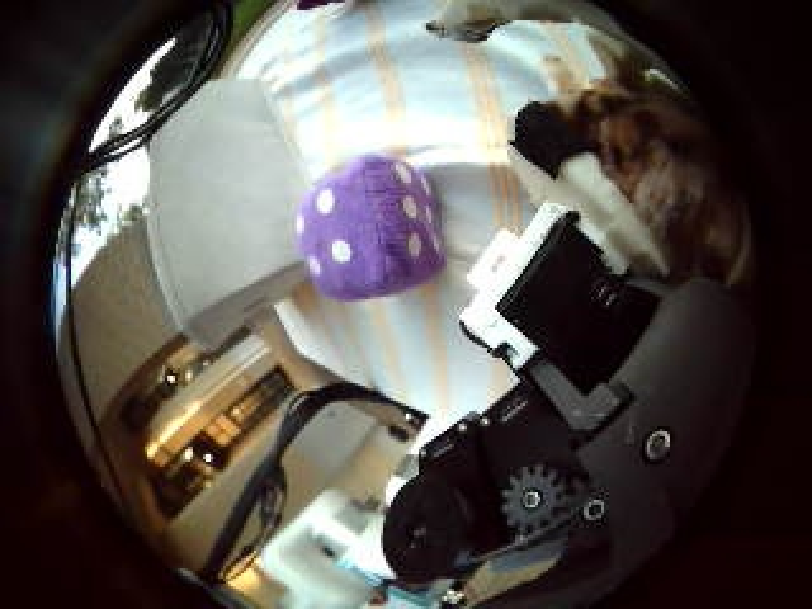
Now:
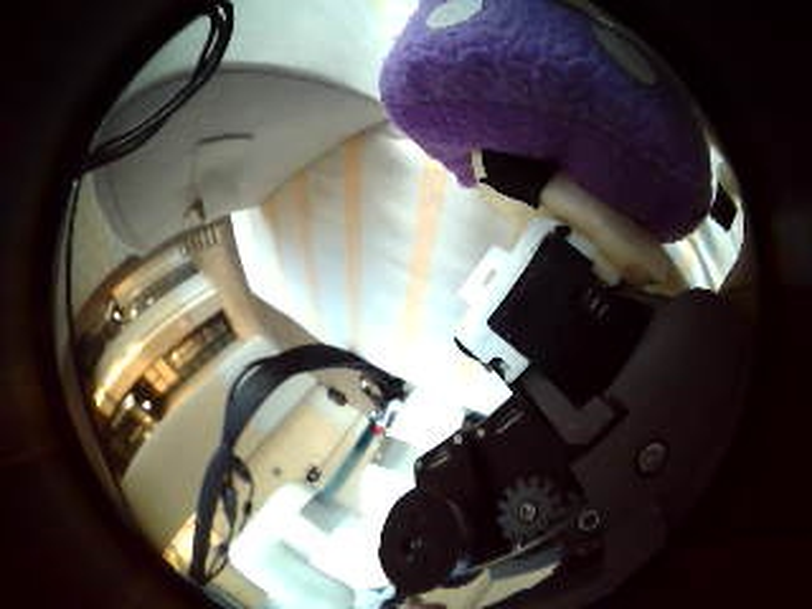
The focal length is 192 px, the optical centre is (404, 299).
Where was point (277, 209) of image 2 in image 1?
[302, 301]
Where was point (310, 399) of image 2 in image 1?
[374, 440]
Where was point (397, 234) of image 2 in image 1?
[368, 315]
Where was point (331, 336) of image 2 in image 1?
[359, 381]
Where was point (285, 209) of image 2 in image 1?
[306, 301]
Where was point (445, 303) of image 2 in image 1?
[409, 353]
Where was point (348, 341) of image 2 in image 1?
[370, 383]
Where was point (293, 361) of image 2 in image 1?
[330, 402]
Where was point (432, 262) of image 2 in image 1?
[391, 329]
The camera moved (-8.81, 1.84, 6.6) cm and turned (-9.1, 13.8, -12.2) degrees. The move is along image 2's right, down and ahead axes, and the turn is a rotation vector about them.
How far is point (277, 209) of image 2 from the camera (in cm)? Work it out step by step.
Match in image 1: (302, 301)
Lens distortion: too large to triangulate
Depth by eye ≈ 18.4 cm
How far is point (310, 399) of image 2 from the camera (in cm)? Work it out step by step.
Match in image 1: (374, 440)
Lens distortion: too large to triangulate
Depth by eye ≈ 272.2 cm
